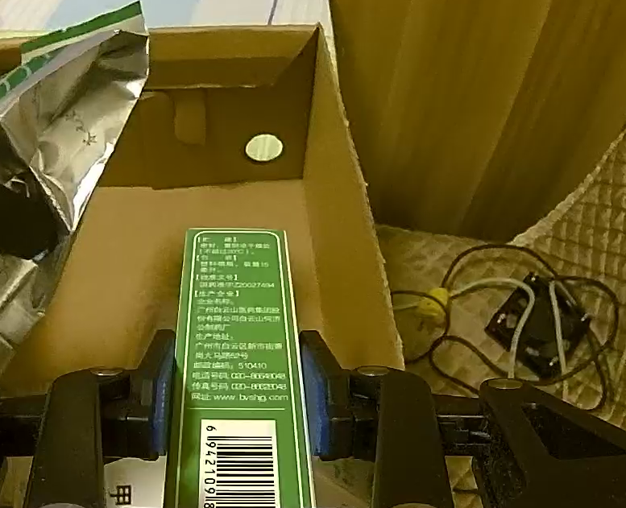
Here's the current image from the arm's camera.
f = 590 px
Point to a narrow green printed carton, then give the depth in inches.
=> (x=239, y=353), 5.0 inches
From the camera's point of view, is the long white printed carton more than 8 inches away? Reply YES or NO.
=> I don't see any long white printed carton in this image.
